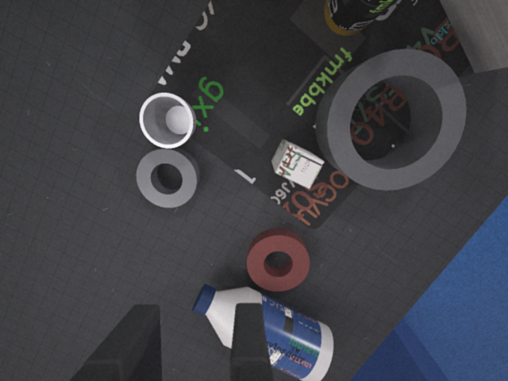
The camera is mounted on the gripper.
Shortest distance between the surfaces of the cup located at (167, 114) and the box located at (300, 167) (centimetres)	8
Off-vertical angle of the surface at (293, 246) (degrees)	90
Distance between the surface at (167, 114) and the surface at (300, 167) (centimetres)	14
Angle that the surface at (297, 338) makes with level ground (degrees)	46
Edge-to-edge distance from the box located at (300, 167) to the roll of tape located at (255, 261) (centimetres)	6
